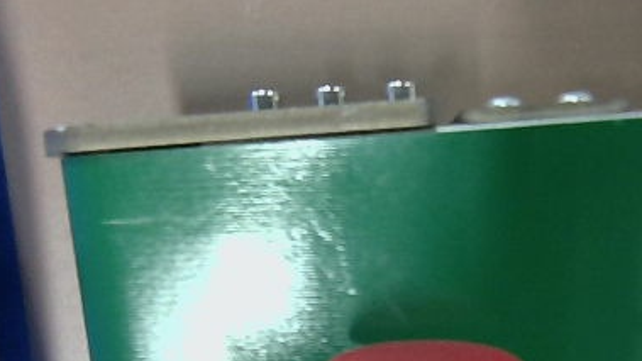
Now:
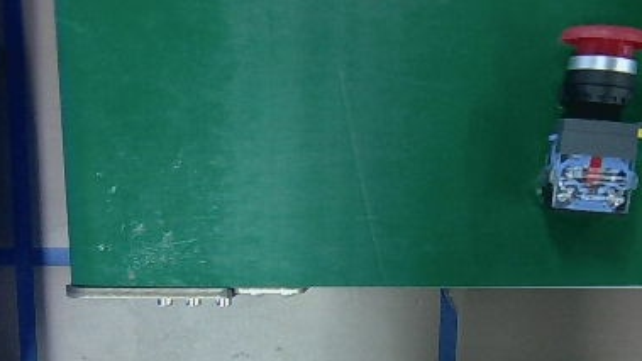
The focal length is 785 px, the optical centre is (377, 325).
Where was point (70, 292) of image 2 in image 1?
out of view
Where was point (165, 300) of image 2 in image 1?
out of view
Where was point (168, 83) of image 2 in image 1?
out of view
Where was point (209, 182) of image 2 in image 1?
out of view
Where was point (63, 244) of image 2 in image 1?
out of view
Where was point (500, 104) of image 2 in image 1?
out of view
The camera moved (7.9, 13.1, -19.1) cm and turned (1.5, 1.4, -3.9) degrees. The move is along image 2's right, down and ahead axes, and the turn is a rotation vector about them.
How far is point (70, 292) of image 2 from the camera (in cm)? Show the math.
Match in image 1: out of view, so can't triangulate
Depth ~ 37.4 cm
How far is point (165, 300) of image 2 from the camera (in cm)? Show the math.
Match in image 1: out of view, so can't triangulate
Depth ~ 38.0 cm
